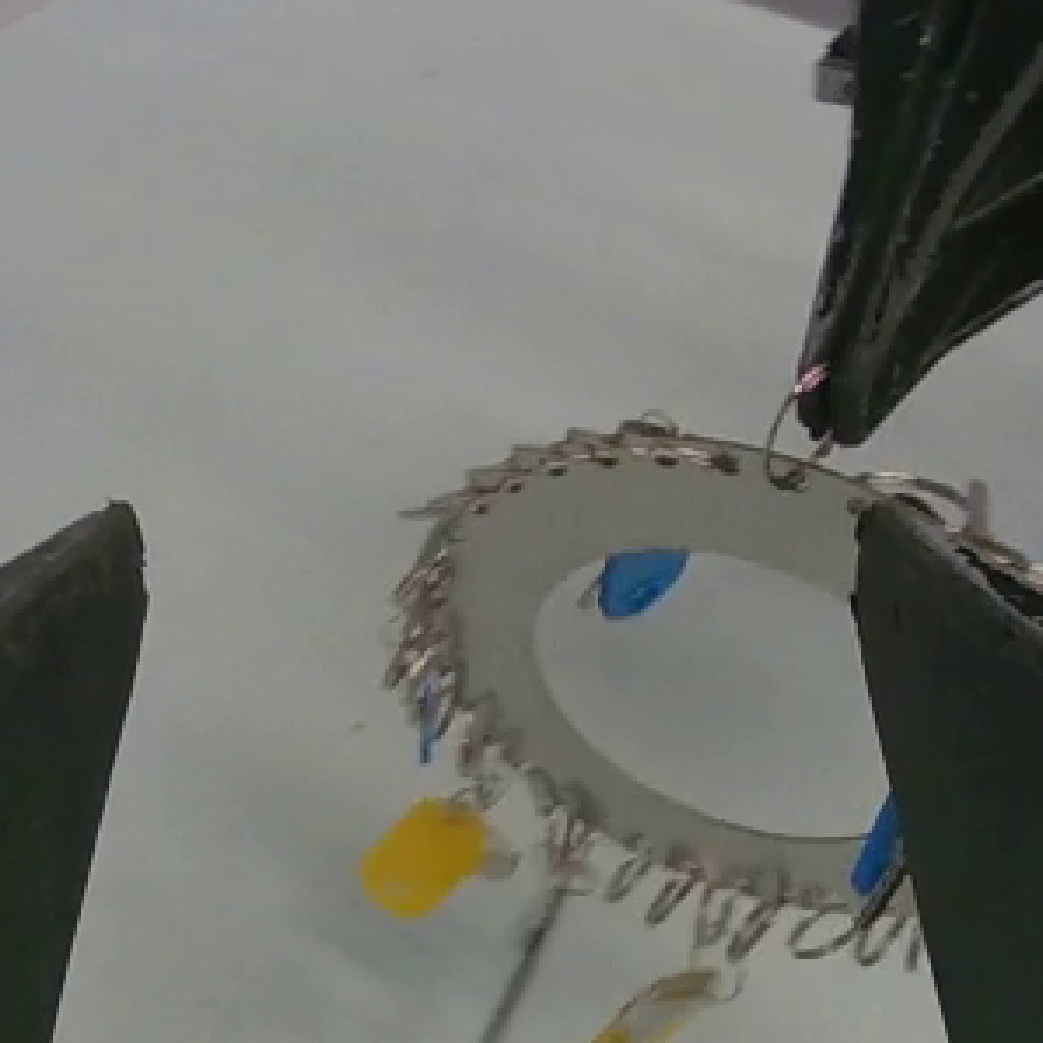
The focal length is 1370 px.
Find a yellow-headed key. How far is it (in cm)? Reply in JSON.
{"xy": [421, 855], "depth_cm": 35.7}
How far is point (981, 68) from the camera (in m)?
0.215
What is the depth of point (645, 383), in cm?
59.5
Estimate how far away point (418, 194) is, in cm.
68.7
